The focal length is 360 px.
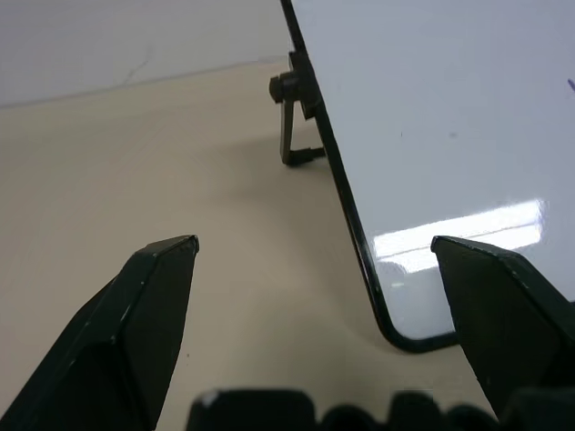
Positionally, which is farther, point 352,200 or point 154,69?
point 154,69

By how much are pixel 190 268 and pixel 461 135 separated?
12.5 centimetres

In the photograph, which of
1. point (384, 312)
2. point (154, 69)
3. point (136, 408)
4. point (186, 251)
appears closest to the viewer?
point (136, 408)

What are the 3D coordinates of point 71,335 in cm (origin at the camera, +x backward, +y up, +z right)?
(-6.0, -2.0, -3.7)

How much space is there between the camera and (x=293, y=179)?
0.829 feet

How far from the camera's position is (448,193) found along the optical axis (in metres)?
0.146

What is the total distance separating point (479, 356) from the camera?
8.1cm

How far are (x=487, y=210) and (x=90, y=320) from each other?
14.1 centimetres

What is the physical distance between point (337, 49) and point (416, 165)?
0.222 ft

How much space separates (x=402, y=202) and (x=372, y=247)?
0.076ft

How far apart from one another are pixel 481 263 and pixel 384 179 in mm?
74

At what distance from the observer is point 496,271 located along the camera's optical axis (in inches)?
2.97

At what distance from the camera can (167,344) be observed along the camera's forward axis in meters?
0.078

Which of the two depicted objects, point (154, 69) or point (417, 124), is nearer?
point (417, 124)

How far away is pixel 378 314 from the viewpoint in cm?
13.3

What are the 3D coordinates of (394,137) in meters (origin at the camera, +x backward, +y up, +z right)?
(-0.155, 0.034, 0.046)

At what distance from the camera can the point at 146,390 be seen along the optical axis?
2.65 inches

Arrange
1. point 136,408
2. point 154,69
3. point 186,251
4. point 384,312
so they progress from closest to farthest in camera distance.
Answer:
point 136,408 → point 186,251 → point 384,312 → point 154,69

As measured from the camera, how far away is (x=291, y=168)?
0.260 metres

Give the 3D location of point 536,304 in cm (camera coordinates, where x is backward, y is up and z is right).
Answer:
(-6.5, -1.6, 4.6)

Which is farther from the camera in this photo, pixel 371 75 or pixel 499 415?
pixel 371 75

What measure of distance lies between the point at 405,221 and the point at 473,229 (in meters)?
0.026

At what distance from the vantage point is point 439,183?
14.8cm
